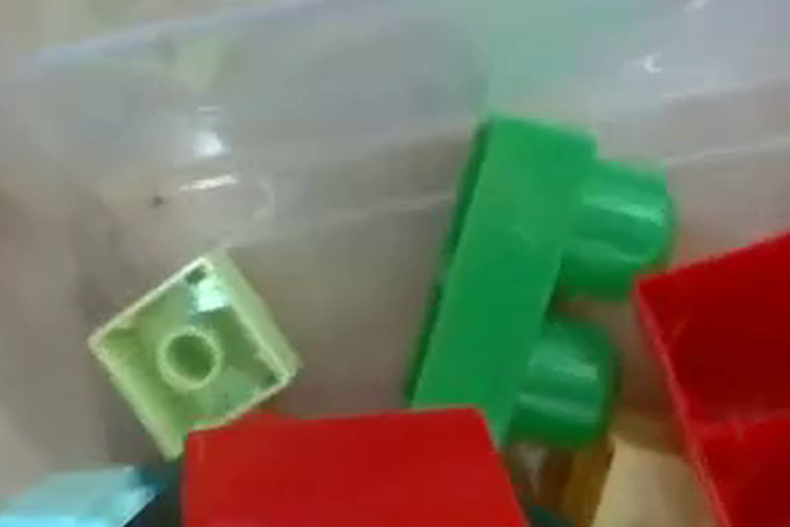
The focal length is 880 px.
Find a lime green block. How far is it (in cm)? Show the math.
Pixel: (194, 350)
Edge pixels: (127, 399), (265, 306)
Size in pixels = √((265 - 127)² + (399 - 306)²) = 166 px
Real size ≈ 3.6 cm
Depth = focal length × real size / size in pixels = 880 × 3.6 / 166 = 19.1 cm
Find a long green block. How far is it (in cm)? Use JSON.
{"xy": [562, 216], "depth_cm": 15.7}
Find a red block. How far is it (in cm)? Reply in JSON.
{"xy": [356, 517], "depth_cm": 8.3}
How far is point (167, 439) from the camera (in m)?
0.189
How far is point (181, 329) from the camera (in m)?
0.184
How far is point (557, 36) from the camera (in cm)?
18.1
